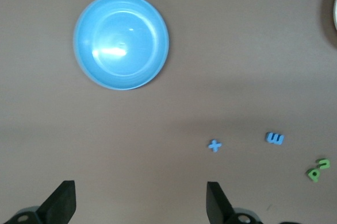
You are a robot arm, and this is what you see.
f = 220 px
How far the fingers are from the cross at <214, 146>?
I estimate 401 millimetres.
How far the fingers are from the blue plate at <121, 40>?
My estimate: 396 millimetres.
